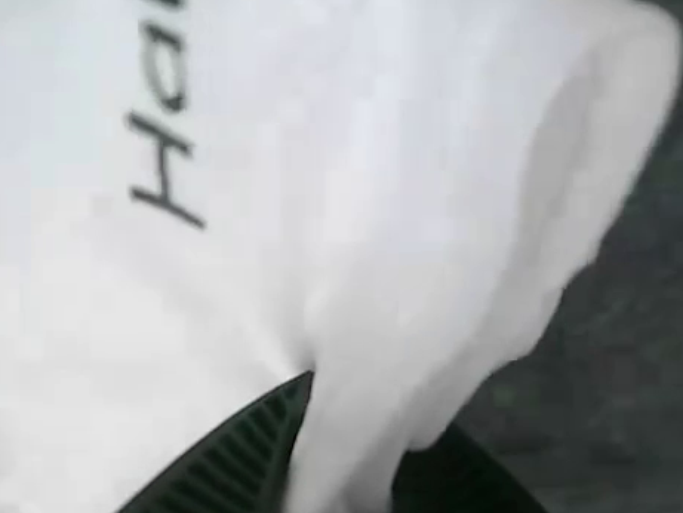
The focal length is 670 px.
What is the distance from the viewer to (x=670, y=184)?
135 mm

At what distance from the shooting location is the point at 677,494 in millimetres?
160

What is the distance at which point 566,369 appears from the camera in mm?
150

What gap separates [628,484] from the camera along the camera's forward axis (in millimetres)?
160

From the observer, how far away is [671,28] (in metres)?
0.125

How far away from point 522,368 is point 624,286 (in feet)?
0.096

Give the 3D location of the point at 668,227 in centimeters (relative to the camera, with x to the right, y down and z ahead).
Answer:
(6.9, -0.6, 13.8)

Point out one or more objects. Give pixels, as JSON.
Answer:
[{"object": "white shirt", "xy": [199, 200]}]

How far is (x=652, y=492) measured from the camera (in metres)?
0.160

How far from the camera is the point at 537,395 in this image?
0.503 feet

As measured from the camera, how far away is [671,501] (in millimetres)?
161

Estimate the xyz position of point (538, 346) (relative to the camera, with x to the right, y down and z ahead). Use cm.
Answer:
(4.5, 2.0, 14.9)
